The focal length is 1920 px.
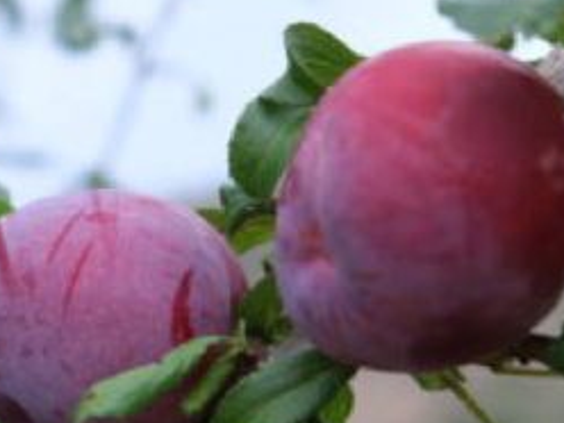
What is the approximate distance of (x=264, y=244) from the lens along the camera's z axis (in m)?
0.50

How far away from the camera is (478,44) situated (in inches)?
15.0

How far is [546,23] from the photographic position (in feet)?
1.01

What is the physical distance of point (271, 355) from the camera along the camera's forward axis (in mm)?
416

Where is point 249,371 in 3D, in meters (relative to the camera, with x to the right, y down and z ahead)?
(-0.01, 0.03, 0.42)

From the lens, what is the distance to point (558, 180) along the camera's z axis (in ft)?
1.17

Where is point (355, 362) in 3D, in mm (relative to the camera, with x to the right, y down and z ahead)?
(15, 30, 382)

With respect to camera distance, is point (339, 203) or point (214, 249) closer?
point (339, 203)

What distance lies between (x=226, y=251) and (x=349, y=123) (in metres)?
0.09

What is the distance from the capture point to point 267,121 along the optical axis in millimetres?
425

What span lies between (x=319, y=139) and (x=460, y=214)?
0.11 ft

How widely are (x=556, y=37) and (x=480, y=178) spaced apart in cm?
4

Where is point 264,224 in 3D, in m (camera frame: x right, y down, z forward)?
(0.00, 0.00, 0.47)

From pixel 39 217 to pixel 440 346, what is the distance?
0.11 m

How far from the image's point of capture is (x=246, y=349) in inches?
16.2

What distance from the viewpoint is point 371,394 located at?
6086mm

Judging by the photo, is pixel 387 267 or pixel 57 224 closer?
pixel 387 267

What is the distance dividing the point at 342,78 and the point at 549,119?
44 millimetres

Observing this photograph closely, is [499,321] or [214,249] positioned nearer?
[499,321]

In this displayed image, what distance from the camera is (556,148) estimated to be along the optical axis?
357mm
